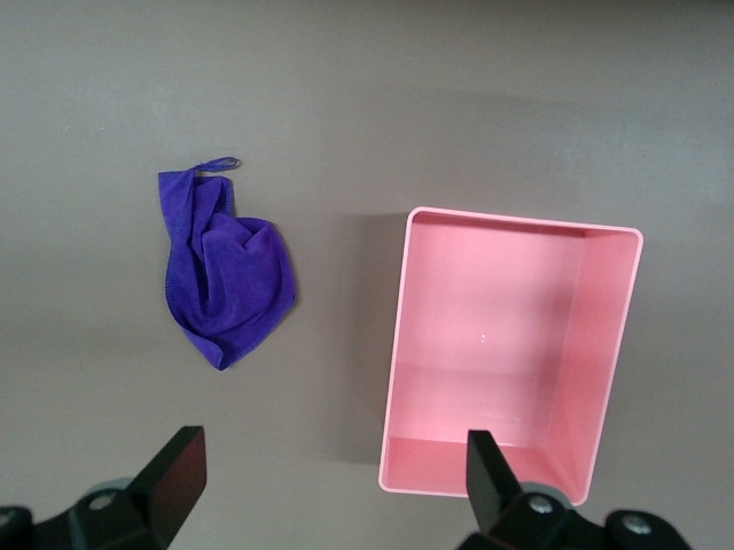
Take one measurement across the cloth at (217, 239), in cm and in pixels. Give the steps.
Physical size ~ 23.7 cm
Edge pixels: (200, 165), (245, 353)
Size in pixels = sqrt((245 - 200)**2 + (353 - 165)**2) = 193 px
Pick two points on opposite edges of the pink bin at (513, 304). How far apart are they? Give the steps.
Physical size ~ 24.9 cm
Edge pixels: (393, 347), (612, 371)
Size in pixels = sqrt((612 - 393)**2 + (371 - 347)**2) = 220 px
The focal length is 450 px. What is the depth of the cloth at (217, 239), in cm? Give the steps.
Depth = focal length * physical size / size in pixels = 450 * 23.7 / 193 = 55.3 cm
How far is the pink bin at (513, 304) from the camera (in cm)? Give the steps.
Depth = focal length * physical size / size in pixels = 450 * 24.9 / 220 = 50.9 cm
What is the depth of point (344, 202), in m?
0.53
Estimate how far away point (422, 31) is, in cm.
49.6
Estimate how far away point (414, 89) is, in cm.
50.8
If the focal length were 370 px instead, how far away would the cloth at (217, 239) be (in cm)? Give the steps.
Depth = focal length * physical size / size in pixels = 370 * 23.7 / 193 = 45.4 cm
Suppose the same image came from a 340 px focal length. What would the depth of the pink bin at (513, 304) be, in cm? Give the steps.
Depth = focal length * physical size / size in pixels = 340 * 24.9 / 220 = 38.5 cm
